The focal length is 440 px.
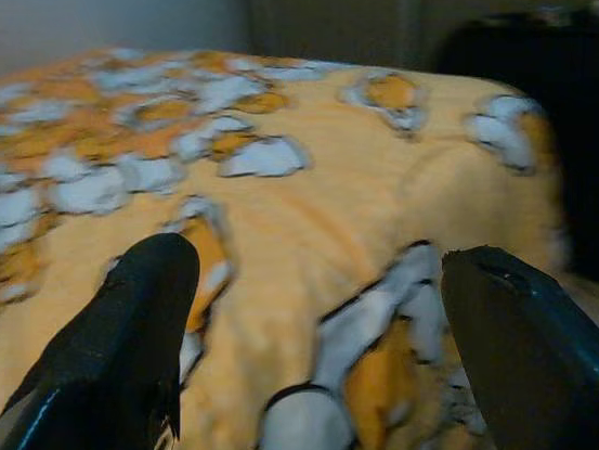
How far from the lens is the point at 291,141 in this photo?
63.4 cm

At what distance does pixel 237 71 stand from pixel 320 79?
211 millimetres

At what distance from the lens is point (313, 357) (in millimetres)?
364

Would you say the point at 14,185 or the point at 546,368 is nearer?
the point at 546,368

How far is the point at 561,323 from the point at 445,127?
612 millimetres

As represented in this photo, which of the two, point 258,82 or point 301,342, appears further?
point 258,82

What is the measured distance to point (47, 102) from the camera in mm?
944

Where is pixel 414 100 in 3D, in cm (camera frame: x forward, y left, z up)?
(71.6, -18.3, 19.8)

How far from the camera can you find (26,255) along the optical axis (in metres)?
0.464

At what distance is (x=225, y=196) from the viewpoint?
52.3 cm

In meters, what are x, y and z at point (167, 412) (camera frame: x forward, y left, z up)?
(0.078, 0.024, -0.033)

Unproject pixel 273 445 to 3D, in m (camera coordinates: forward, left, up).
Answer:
(0.320, 0.019, -0.160)

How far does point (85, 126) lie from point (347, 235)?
586 mm

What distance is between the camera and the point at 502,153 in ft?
2.077

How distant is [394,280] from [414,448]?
19.9 centimetres

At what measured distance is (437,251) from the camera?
19.65 inches

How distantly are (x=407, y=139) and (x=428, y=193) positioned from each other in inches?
4.80

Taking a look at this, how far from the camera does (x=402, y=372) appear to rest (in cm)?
42.5

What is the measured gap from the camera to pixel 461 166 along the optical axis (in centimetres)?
57.6

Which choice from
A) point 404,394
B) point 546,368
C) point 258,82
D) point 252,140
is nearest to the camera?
point 546,368

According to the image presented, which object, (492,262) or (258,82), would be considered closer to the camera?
(492,262)

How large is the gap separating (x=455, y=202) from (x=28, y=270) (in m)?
0.479

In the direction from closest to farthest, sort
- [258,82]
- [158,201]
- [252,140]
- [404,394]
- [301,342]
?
[301,342] < [404,394] < [158,201] < [252,140] < [258,82]
